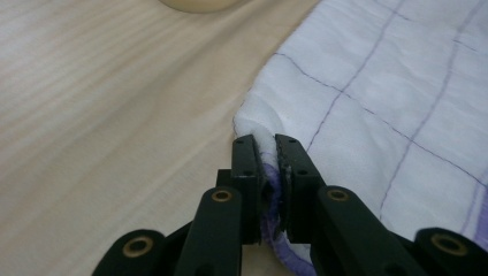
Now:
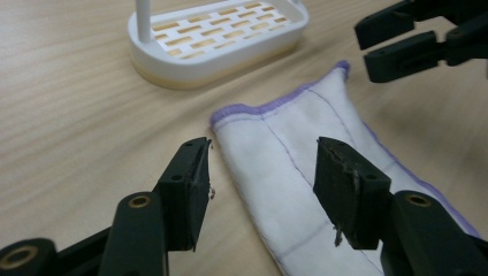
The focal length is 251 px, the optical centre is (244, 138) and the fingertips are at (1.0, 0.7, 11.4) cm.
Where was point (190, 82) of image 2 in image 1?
[218, 2]
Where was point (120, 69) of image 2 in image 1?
[145, 2]
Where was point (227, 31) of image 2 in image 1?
out of view
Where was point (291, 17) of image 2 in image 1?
out of view
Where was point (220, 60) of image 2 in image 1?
out of view
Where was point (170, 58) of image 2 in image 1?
out of view
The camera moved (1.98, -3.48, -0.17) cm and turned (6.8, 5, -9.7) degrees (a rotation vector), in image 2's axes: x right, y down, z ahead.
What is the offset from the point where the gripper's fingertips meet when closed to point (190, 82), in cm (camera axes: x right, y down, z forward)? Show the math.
Same point in image 1: (218, 2)
Lens distortion: small
With the camera's turn undone = (218, 2) rotated by (-6.8, -5, 9.7) degrees = (218, 33)
Parallax in y = 33 - 82 = -49 px
Pixels from centre = 33 - 138 = -105 px
Depth = (focal length · move down - pixels from centre · move ahead) / parallax = (251 · (-3.48) - (-105) · (-0.17)) / (-49) = (-873.48 - 17.85) / (-49) = -891.33 / (-49) = 18.2 cm
Right of the camera = (x - centre x) · depth / focal length = (190 - 244) · 18.2 / 251 = -3.9 cm
Down from the camera = (y - centre y) · depth / focal length = (82 - 138) · 18.2 / 251 = -4.1 cm
Offset = (right, down, depth) - fingertips = (-3.9, -4.1, 18.2) - (1.0, 0.7, 11.4) = (-4.9, -4.8, 6.8) cm
If I closed now, would that point be between the fingertips? no
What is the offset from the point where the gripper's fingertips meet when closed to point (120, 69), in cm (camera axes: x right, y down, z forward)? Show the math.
Same point in image 1: (145, 2)
Lens distortion: small
With the camera's turn undone = (145, 2) rotated by (-6.8, -5, 9.7) degrees = (147, 19)
Parallax in y = 19 - 69 = -50 px
Pixels from centre = 19 - 138 = -119 px
Depth = (focal length · move down - pixels from centre · move ahead) / parallax = (251 · (-3.48) - (-119) · (-0.17)) / (-50) = (-873.48 - 20.23) / (-50) = -893.71 / (-50) = 17.9 cm
Right of the camera = (x - centre x) · depth / focal length = (120 - 244) · 17.9 / 251 = -8.8 cm
Down from the camera = (y - centre y) · depth / focal length = (69 - 138) · 17.9 / 251 = -4.9 cm
Offset = (right, down, depth) - fingertips = (-8.8, -4.9, 17.9) - (1.0, 0.7, 11.4) = (-9.8, -5.6, 6.5) cm
If I closed now, would that point be between the fingertips? no
